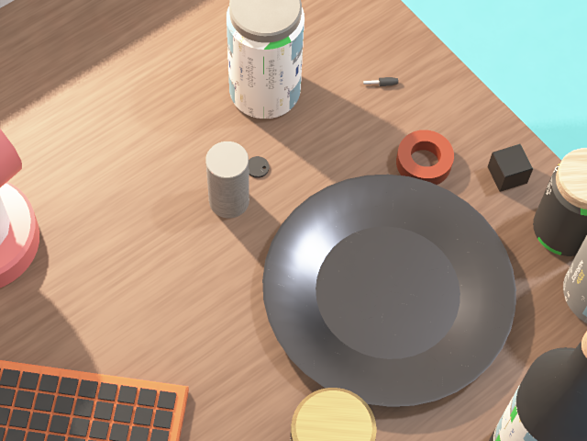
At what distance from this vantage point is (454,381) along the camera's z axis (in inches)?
45.54

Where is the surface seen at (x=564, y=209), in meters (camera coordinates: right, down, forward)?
(0.262, -0.010, 1.163)

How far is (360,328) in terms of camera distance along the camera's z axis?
1.19 metres

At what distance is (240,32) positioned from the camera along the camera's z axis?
1.19m

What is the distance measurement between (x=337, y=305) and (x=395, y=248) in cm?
8.9

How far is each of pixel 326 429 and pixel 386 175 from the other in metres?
0.33

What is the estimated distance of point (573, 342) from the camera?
1197 millimetres

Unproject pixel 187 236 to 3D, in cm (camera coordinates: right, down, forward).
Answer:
(-10.9, 1.7, 124.0)

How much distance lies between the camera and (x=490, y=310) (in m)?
1.20

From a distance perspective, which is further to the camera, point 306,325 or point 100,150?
point 100,150

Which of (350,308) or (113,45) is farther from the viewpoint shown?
(113,45)

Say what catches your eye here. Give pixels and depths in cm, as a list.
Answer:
- cylinder (227, 179): 117.8 cm
- jar (265, 55): 119.8 cm

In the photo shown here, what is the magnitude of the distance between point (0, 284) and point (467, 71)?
558 millimetres

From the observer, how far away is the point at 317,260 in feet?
4.02

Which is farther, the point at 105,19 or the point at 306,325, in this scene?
the point at 105,19

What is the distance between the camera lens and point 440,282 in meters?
1.22

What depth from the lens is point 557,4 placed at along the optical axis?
227.8 cm

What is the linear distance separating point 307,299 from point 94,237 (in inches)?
9.07
